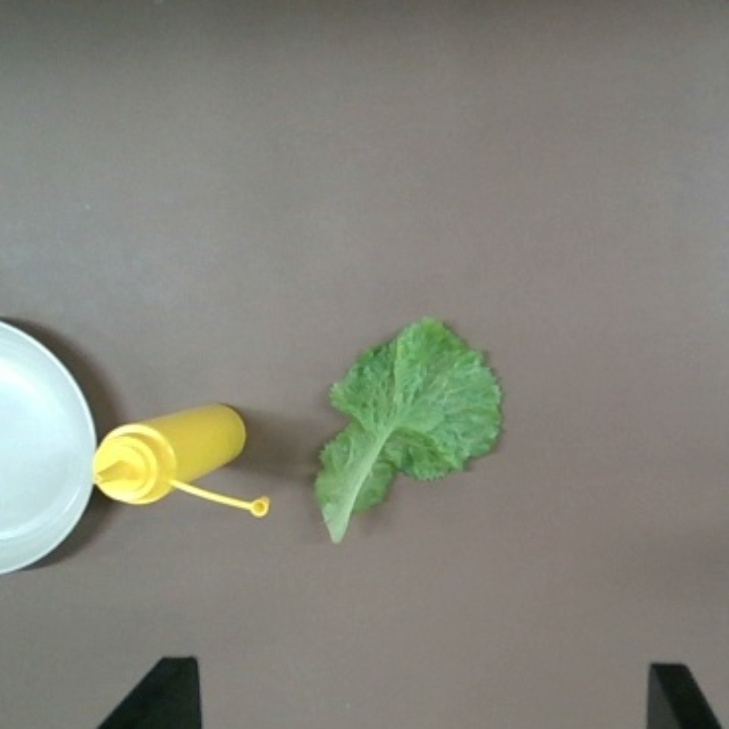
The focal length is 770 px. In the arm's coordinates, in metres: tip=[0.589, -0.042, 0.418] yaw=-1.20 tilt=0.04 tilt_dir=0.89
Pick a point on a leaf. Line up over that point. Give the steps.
Leaf: at (409, 413)
Where the gripper would land: (473, 440)
Offset right in the picture ≈ -0.046 m
Offset up in the picture ≈ 0.021 m
Picture right, in the arm's axes = (cos(yaw), sin(yaw)) = (cos(-1.20), sin(-1.20)) = (0.362, -0.932)
Picture up, in the arm's axes = (-sin(yaw), cos(yaw)) = (0.932, 0.362)
Move = offset right · picture right + offset up · picture up = -0.046 · (0.362, -0.932) + 0.021 · (0.932, 0.362) = (0.003, 0.050) m
New position = tip + move = (0.589, -0.042) + (0.003, 0.050) = (0.592, 0.008) m
Distance to move = √(0.003² + 0.050²) = 0.050 m
Lined up to begin with (within 0.02 m)? 0.050 ≥ 0.02, so no
